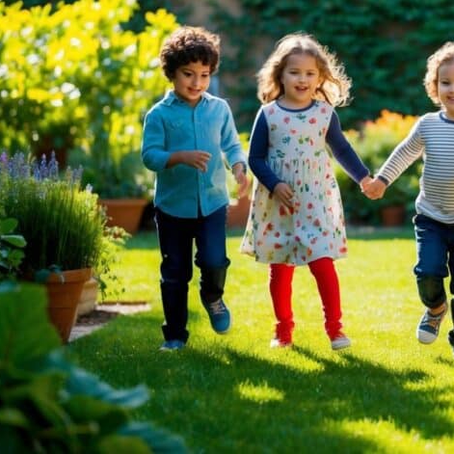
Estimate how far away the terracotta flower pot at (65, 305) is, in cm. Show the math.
Edges: (89, 268), (62, 343)
Real size ≈ 36.2 cm
Size in the image = √((89 - 62)² + (343 - 268)²) = 80 px
Focal length ≈ 1210 px
Depth = focal length · real size / size in the image = 1210 · 36.2 / 80 = 547.5 cm
